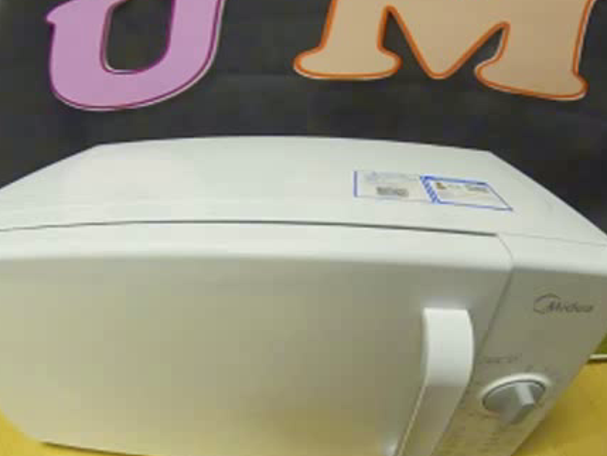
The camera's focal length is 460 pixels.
* **lens-to-dial located at [515, 397] distance:** 21 cm
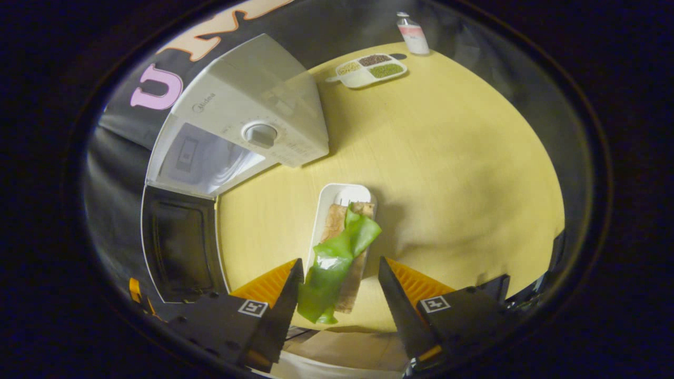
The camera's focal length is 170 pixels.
* **lens-to-wooden table located at [447, 158] distance:** 20 cm
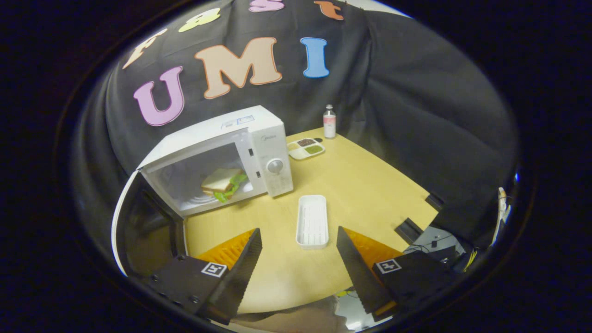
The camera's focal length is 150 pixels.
* **lens-to-white tray located at [312, 220] distance:** 37 cm
